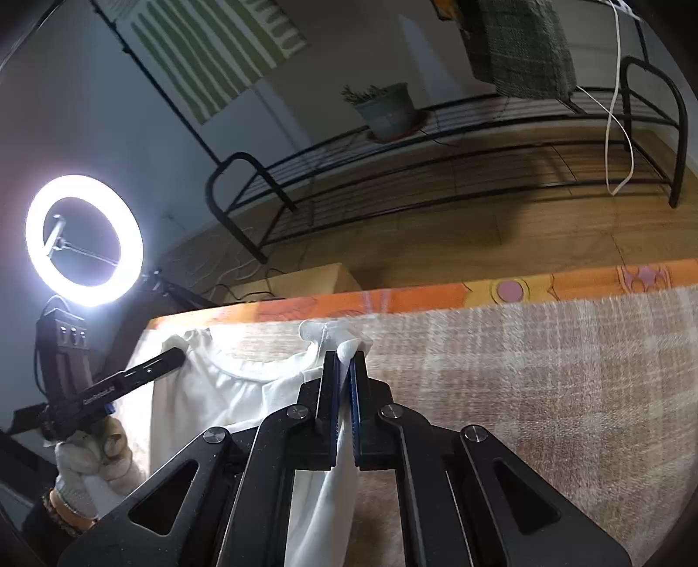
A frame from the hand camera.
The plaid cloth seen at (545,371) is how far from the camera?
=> 9.7 centimetres
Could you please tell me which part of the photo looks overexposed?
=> The glowing ring on the left.
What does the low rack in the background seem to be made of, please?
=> Dark metal, by the look of it.
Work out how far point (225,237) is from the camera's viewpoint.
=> 137.8 centimetres
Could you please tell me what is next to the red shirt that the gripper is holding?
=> The garment in the gripper is actually white, not red, and it lies on a plaid-patterned cloth.
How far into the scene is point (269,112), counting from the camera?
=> 93.5 centimetres
